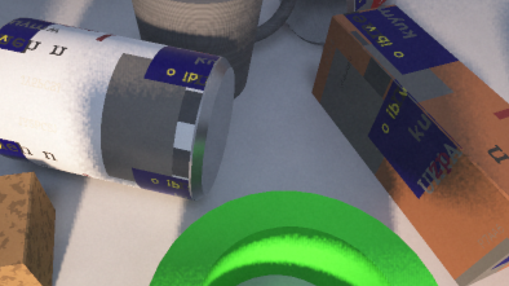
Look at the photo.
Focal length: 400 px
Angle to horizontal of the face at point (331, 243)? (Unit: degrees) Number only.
90
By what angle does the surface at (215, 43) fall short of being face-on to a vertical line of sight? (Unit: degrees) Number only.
85
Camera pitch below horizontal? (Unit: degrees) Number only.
47
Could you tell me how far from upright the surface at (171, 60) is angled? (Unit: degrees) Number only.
85
